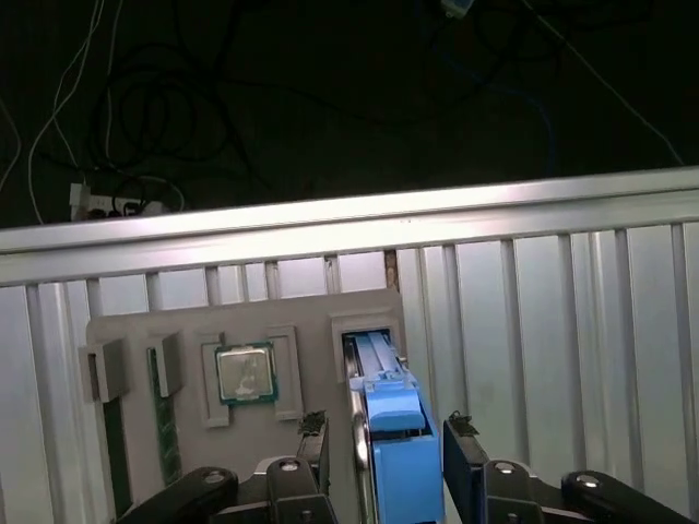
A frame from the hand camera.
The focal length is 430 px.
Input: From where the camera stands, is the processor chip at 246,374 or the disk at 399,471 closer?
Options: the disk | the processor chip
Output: the disk
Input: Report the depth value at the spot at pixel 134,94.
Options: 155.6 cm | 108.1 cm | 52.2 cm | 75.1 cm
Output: 108.1 cm
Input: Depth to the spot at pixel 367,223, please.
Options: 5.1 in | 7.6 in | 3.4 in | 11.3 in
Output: 11.3 in
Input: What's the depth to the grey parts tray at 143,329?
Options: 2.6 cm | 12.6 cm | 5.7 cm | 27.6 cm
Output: 27.6 cm
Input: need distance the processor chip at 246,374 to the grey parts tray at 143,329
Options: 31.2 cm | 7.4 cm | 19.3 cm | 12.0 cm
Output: 7.4 cm
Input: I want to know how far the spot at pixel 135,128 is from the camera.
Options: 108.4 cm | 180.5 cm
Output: 108.4 cm
